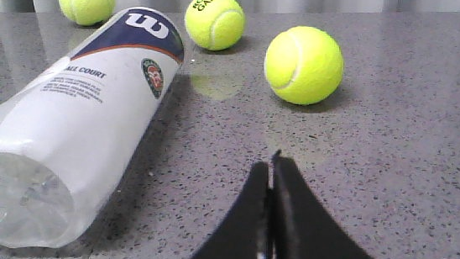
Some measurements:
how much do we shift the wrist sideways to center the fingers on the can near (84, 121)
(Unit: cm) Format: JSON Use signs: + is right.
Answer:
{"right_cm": -9.6}
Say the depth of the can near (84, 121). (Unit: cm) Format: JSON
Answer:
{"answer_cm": 21.2}
